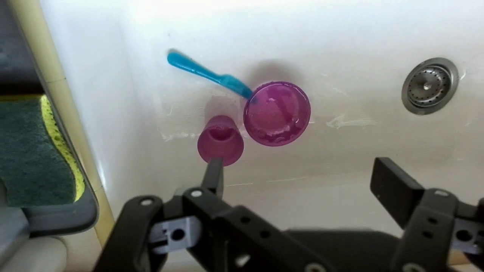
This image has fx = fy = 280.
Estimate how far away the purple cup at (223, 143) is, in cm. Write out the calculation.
Actual span ≈ 8.0 cm
Edge pixels: (203, 129), (240, 156)
Span in the image = √((240 - 203)² + (156 - 129)²) = 46 px
Depth = focal length · actual span / span in the image = 280 · 8.0 / 46 = 48.7 cm
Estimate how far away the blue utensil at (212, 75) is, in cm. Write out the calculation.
Actual span ≈ 15.8 cm
Edge pixels: (167, 54), (250, 93)
Span in the image = √((250 - 167)² + (93 - 54)²) = 92 px
Depth = focal length · actual span / span in the image = 280 · 15.8 / 92 = 48.1 cm
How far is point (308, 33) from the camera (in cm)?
47.5
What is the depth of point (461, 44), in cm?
50.5
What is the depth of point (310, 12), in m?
0.460
